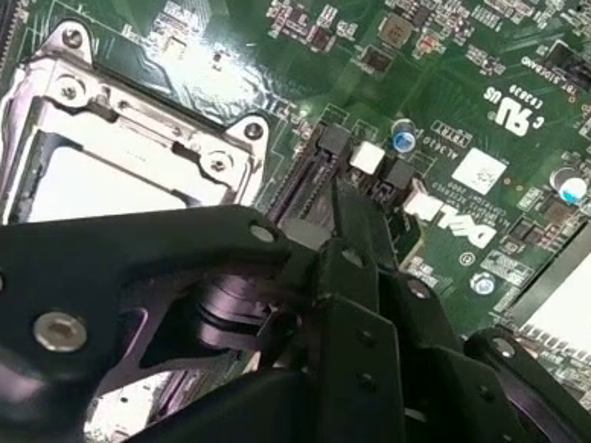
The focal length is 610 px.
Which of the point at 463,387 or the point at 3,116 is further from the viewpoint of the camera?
the point at 3,116

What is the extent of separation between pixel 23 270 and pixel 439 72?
0.425 feet

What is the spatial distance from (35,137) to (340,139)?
0.296 feet

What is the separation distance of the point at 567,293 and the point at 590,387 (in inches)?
2.27

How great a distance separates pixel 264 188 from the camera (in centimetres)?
18.9

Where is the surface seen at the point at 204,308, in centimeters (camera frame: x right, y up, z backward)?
(-1.7, -1.6, -11.3)

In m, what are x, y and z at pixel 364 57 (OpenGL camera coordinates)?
(0.019, 0.046, -0.170)

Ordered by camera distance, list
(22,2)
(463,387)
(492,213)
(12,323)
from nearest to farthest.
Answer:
(12,323)
(463,387)
(22,2)
(492,213)

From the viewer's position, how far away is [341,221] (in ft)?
0.48

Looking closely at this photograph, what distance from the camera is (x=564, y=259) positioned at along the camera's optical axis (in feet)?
0.64

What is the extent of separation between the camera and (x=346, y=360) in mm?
88

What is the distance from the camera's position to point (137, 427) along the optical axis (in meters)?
0.24

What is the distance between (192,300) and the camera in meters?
0.11

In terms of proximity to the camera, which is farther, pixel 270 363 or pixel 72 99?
pixel 72 99

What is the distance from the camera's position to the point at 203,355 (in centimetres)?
10.8

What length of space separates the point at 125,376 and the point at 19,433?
1.12 inches

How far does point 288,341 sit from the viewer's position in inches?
4.49

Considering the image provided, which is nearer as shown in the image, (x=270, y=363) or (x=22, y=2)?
(x=270, y=363)

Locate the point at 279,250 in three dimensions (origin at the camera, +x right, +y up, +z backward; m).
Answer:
(-0.003, -0.006, -0.120)

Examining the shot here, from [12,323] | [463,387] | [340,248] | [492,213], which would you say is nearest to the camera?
[12,323]

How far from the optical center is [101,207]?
187 mm

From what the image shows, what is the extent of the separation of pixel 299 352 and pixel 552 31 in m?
0.12

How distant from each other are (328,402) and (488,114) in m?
0.12
